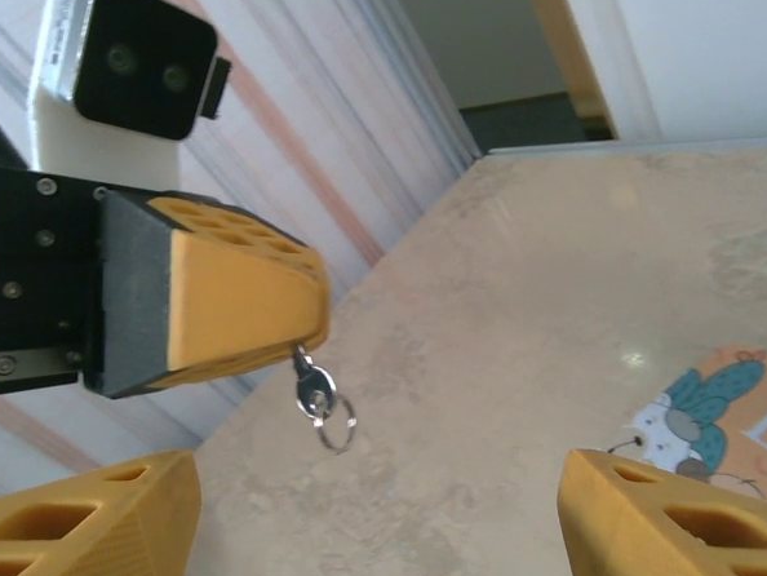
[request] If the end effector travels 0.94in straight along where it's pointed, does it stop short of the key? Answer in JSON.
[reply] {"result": true}
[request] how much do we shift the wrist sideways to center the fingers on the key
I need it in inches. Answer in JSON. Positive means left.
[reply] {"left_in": 0.7}
